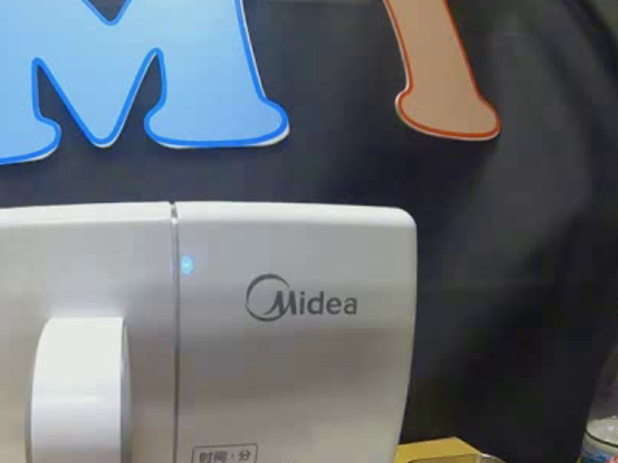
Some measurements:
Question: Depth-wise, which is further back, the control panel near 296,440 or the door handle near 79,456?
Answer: The control panel

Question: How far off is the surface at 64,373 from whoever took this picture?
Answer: 91 millimeters

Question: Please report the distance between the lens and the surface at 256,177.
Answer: 483 millimeters

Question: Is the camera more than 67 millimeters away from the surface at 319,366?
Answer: Yes

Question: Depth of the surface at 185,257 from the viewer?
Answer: 121 millimeters

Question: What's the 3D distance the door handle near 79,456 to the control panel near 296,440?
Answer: 64 millimeters

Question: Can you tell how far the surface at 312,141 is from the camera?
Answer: 502 millimeters

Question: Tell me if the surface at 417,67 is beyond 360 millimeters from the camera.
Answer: Yes

